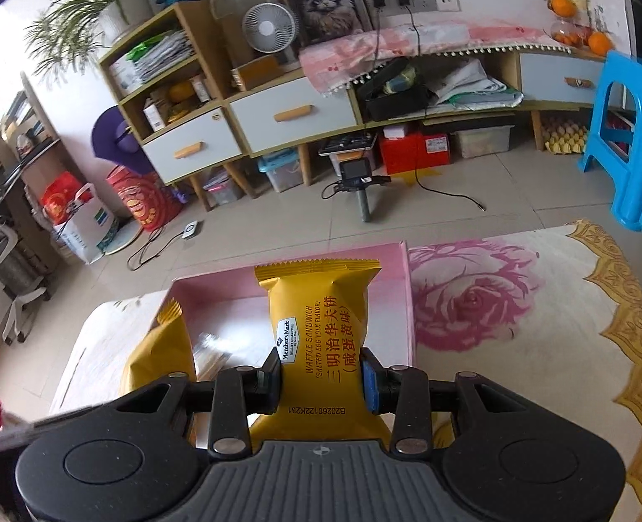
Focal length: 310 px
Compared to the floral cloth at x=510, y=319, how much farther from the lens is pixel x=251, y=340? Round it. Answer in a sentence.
Pixel x=251, y=340 is more remote from the camera than the floral cloth at x=510, y=319 by 7 cm.
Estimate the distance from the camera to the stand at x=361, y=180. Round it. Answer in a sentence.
Along the camera's viewing axis, the stand at x=361, y=180 is 84 cm out.
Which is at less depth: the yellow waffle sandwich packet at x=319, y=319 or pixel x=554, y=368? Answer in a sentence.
Out of the yellow waffle sandwich packet at x=319, y=319 and pixel x=554, y=368, closest to the camera is the yellow waffle sandwich packet at x=319, y=319.
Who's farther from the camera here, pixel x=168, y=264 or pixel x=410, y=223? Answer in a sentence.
In terms of distance to the camera, between pixel x=168, y=264 and pixel x=410, y=223 the larger belongs to pixel x=168, y=264.
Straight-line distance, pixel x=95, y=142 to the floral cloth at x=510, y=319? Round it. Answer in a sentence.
A string stretched from pixel x=95, y=142 to the floral cloth at x=510, y=319 would measure 138 cm.
